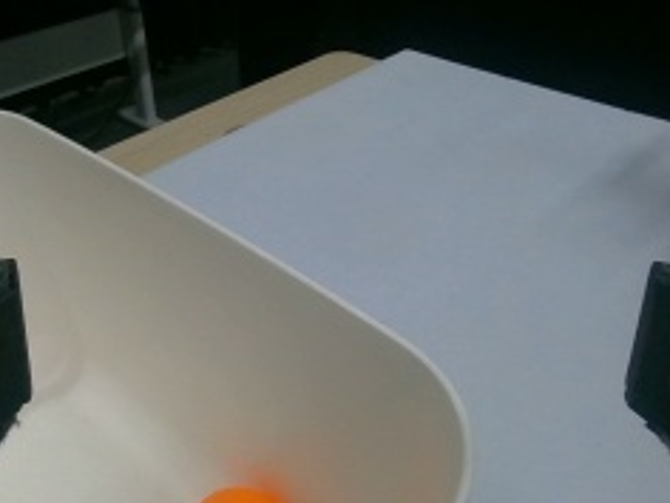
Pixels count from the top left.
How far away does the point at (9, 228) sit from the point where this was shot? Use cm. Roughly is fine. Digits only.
28
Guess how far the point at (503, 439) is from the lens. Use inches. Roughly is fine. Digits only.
13
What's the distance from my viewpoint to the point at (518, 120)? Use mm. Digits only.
610
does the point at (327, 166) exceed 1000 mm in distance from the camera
No
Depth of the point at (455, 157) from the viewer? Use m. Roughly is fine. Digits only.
0.55
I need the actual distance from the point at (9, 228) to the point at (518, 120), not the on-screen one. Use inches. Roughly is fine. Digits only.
19
